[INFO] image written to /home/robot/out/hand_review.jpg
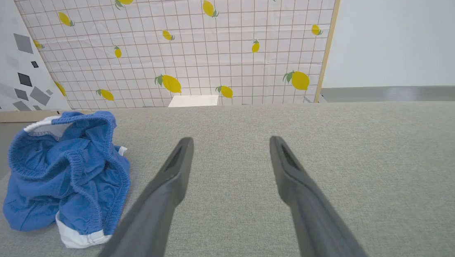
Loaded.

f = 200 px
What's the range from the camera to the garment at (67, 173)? The depth is 20.2 cm.
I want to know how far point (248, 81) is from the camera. Point (248, 81) sits about 90.1 cm away.
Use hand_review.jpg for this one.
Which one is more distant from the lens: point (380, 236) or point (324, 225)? The farther one is point (380, 236).
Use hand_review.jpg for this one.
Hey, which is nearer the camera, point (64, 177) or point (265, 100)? I'd say point (64, 177).
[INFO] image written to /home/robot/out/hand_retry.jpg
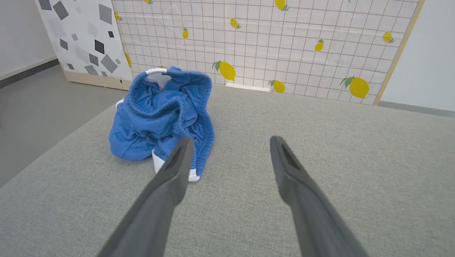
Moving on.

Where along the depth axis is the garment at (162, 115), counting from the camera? Roughly 25.1 cm.
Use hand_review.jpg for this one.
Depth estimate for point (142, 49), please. 83.1 cm, roughly.
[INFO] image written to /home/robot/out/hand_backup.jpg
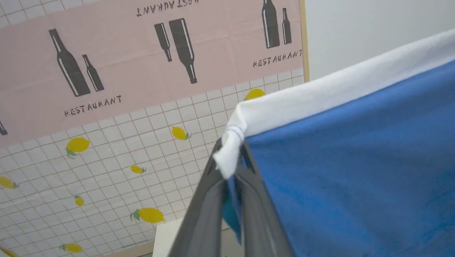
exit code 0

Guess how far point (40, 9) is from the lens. That's 46.8 cm.
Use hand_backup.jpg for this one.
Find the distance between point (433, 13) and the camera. Looks like 76.6 cm.
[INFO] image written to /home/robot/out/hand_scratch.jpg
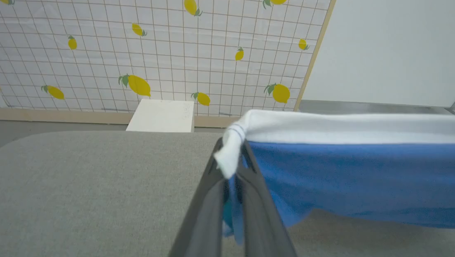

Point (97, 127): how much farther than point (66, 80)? 11.4 cm, approximately.
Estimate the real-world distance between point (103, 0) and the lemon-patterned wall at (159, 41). About 19.4 cm.
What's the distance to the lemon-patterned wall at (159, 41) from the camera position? The lemon-patterned wall at (159, 41) sits about 68.9 cm away.
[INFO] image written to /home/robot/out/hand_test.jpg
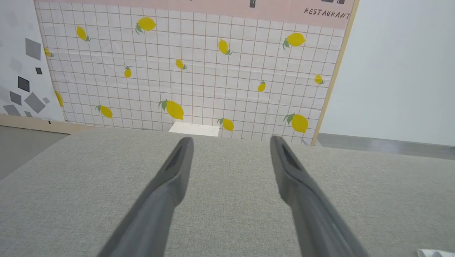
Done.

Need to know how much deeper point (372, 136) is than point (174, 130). Roughly 25.6 cm.
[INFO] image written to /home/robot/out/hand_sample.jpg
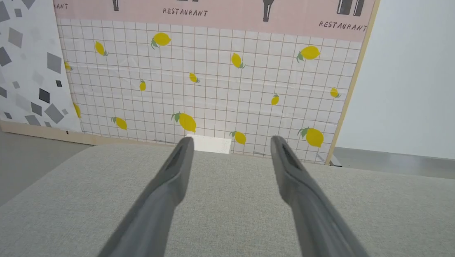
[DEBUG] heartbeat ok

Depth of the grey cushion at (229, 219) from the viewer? It's 27.1 cm away.
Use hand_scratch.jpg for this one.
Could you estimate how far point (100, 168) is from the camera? That's 28.7 cm.
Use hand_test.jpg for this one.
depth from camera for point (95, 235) It's 21.5 cm away.
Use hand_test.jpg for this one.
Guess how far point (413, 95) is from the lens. Estimated at 102.7 cm.
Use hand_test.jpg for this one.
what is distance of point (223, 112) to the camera Looks like 92.4 cm.
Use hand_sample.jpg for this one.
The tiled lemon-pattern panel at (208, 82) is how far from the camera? Its depth is about 84.8 cm.
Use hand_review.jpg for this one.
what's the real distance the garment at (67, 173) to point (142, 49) Around 75.8 cm.
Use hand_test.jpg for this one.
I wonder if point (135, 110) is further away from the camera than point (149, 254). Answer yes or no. Yes
